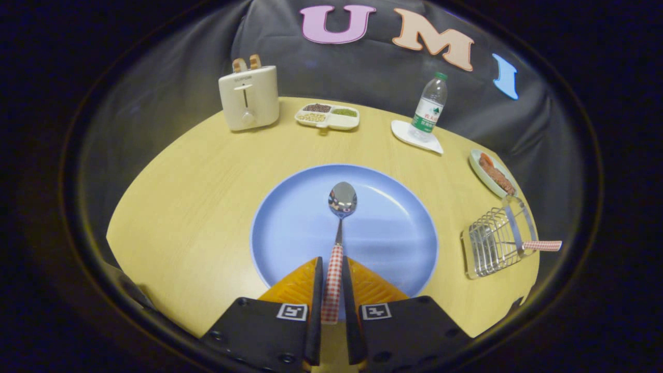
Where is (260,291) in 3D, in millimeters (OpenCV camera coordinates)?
(-78, 128, 138)

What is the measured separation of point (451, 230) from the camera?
8.01 inches

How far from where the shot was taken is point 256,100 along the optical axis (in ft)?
0.947

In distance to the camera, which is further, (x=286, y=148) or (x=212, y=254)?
(x=286, y=148)

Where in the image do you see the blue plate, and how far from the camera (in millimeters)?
[394, 233], 189 millimeters

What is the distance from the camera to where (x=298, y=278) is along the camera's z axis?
104mm

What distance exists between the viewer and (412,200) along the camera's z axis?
20.5cm

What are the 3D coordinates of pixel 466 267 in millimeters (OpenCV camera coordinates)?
(196, 132, 158)

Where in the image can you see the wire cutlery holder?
[489,248]

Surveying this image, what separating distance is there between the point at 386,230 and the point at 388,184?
2.95 inches

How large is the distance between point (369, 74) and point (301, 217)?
0.608 metres

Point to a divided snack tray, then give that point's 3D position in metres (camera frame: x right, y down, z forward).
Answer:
(328, 115), at (-0.009, -0.196, 0.379)

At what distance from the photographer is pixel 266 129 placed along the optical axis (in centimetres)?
35.1

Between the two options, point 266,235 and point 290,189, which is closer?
point 266,235

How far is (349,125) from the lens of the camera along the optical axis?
0.354 meters

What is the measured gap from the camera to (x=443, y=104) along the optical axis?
0.288 meters

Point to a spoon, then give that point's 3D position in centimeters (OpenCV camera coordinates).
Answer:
[342,198], at (1.4, 1.8, 21.3)

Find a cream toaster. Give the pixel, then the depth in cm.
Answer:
[248, 95], 27.3 cm

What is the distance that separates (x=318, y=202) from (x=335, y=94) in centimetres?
56.9

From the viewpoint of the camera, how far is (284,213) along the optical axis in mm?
195

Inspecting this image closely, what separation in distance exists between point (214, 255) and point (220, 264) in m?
0.016

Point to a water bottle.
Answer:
(429, 106)
